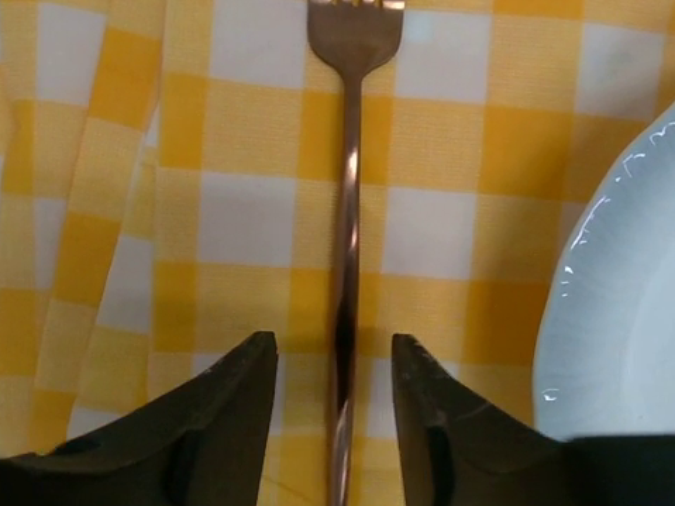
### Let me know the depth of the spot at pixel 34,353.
0.157 m

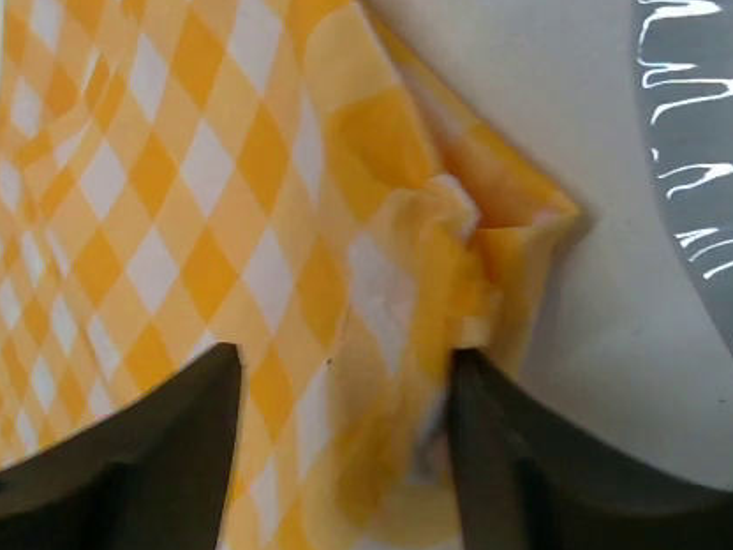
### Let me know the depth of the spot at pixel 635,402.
0.158 m

